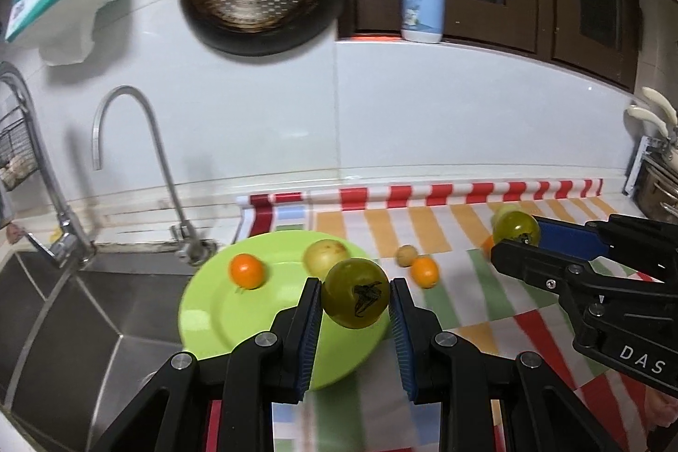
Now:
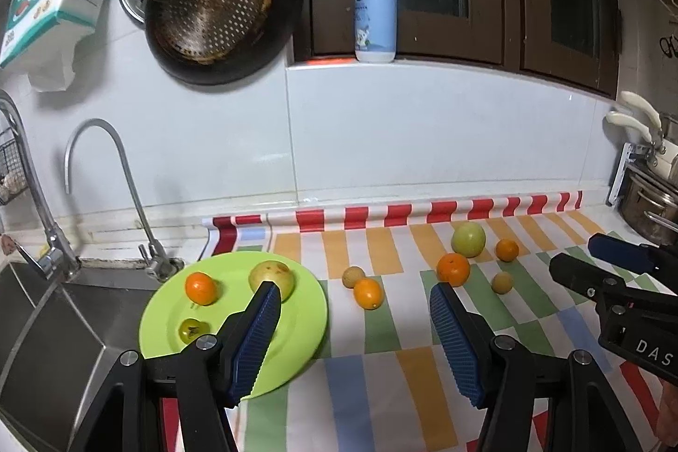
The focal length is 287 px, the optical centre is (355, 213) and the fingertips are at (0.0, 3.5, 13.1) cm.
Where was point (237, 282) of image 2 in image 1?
[284, 264]
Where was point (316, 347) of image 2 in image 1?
[386, 327]
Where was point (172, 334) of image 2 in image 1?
[216, 322]
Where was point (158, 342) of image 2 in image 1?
[201, 332]
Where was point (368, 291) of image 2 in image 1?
[427, 269]
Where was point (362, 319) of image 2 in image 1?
[421, 297]
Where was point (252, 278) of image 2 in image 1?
[309, 258]
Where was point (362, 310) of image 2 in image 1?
[420, 289]
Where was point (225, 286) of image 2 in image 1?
[271, 268]
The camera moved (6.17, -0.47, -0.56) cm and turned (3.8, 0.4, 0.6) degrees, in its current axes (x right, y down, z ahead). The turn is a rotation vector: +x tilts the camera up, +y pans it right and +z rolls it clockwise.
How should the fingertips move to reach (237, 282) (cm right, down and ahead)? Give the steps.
In image 1: (284, 264)
Lens distortion: too large to triangulate
Estimated depth ≈ 33.2 cm
Right of the camera ≈ -14.9 cm
Down from the camera ≈ 8.8 cm
Offset = (right, down, depth) - fingertips = (-14.9, 8.8, 33.2) - (0.0, 3.5, 13.1) = (-14.9, 5.3, 20.1) cm
Would the fingertips close on that exact spot? no
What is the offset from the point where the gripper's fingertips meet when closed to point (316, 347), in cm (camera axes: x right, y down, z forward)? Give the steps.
In image 1: (386, 327)
Lens distortion: too large to triangulate
Estimated depth ≈ 24.2 cm
Right of the camera ≈ -3.6 cm
Down from the camera ≈ 12.3 cm
Offset = (right, down, depth) - fingertips = (-3.6, 12.3, 24.2) - (0.0, 3.5, 13.1) = (-3.6, 8.8, 11.1) cm
Would the fingertips close on that exact spot? no
